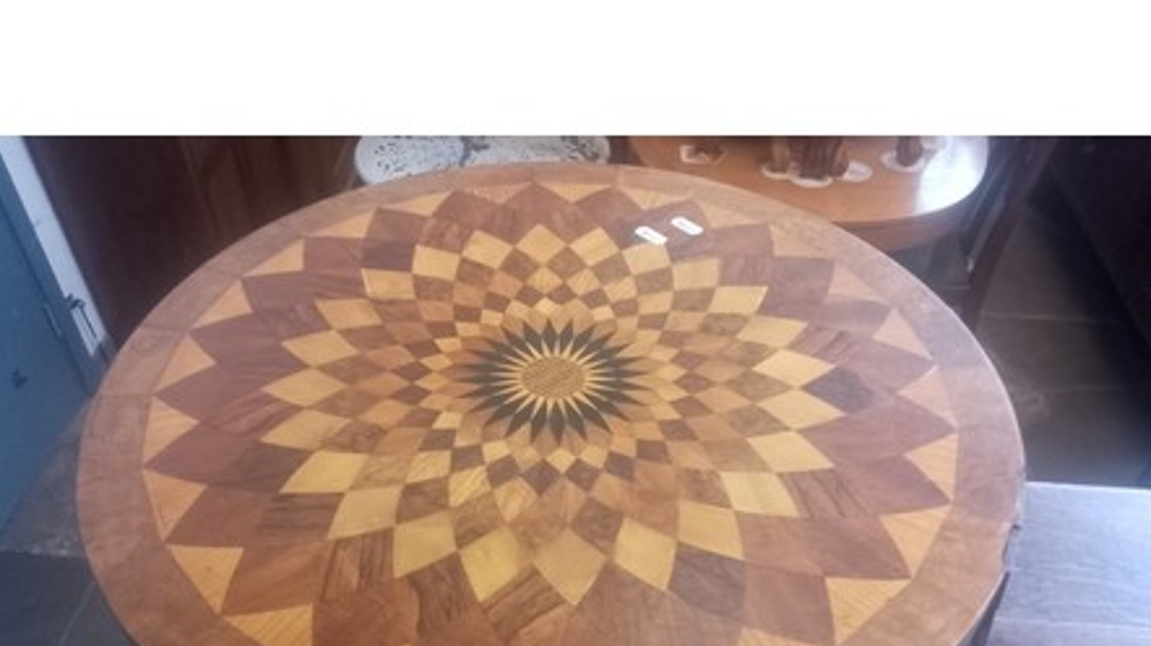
Query: Is it the case that the oak table seen at [548, 509] lies farther from the camera than the spot at pixel [63, 553]?
Result: nope
Query: Is it the case that the spot at pixel [641, 576] lies farther from the camera than the spot at pixel [173, 243]?
Result: nope
Query: Is it the case that the spot at pixel [884, 616] lies farther from the camera than the wooden cabinet seen at [173, 204]?
Result: nope
Query: What is the true 3D distance from the wooden cabinet seen at [173, 204] to the oak table seen at [548, 509]?
Result: 0.96 m
Query: Determine the distance from the spot at pixel [63, 553] to the spot at pixel [641, 576].
Result: 0.96 m
